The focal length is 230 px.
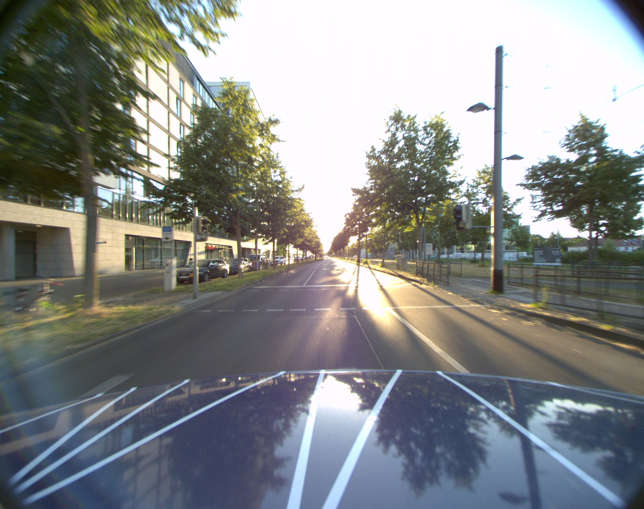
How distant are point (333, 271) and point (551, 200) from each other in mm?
16994

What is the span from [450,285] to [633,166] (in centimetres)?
1326

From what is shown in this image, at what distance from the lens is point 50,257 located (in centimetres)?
1674

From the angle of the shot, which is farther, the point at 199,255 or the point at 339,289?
the point at 199,255

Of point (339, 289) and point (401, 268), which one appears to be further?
point (401, 268)

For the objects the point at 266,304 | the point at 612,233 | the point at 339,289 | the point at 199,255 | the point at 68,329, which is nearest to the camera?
the point at 68,329

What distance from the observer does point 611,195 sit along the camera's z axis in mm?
13952

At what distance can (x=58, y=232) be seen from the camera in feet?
54.2

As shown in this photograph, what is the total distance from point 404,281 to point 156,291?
13.6 m

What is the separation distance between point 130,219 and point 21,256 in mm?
7657

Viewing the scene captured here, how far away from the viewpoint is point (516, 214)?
23.1 meters

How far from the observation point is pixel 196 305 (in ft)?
26.7

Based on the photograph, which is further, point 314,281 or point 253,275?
point 253,275

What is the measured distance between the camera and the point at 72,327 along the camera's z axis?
5010 mm

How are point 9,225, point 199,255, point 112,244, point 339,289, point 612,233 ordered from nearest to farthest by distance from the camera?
point 339,289 < point 9,225 < point 112,244 < point 612,233 < point 199,255

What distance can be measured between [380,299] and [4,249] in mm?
23747

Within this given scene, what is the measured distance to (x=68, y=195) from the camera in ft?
20.2

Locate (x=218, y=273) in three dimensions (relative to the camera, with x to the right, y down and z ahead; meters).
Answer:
(-7.10, 1.14, 15.31)

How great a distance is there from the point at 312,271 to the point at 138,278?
14.6 m

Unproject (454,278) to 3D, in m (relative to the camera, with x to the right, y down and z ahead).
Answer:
(8.05, 1.30, 13.83)

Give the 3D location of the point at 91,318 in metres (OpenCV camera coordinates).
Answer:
(-5.46, 1.45, 5.33)

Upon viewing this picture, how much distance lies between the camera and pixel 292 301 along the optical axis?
856 centimetres

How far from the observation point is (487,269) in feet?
71.0
